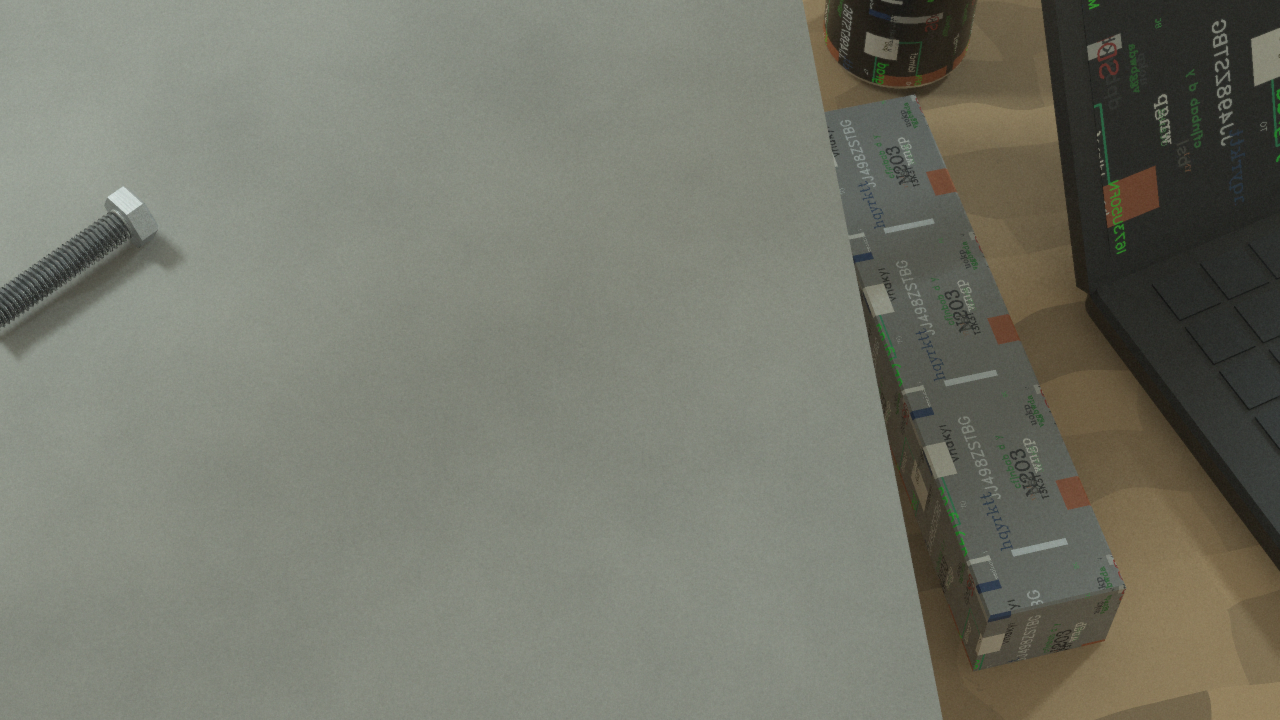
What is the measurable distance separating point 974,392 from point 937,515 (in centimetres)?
4.0

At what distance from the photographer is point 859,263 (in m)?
0.641

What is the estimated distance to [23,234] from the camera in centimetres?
46.9

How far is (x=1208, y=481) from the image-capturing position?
63.6 centimetres

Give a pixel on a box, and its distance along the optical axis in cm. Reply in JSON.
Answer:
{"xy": [966, 404], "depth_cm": 61.1}

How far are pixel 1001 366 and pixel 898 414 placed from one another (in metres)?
0.034

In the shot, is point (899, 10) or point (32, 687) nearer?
point (32, 687)

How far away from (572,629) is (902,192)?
0.937 ft

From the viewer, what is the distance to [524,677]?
40.5 centimetres

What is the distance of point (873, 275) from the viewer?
0.638m

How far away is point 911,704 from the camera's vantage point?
15.81 inches

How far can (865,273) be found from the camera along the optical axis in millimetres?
638

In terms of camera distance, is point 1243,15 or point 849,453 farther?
point 1243,15

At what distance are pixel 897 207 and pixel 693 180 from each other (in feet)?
0.623

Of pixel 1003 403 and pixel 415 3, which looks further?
pixel 1003 403

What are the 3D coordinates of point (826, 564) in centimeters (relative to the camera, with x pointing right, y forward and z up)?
(3.8, 41.9, -4.2)

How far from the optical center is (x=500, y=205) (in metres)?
0.473

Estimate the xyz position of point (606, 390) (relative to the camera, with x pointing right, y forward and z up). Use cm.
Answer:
(-0.7, 44.4, -0.7)
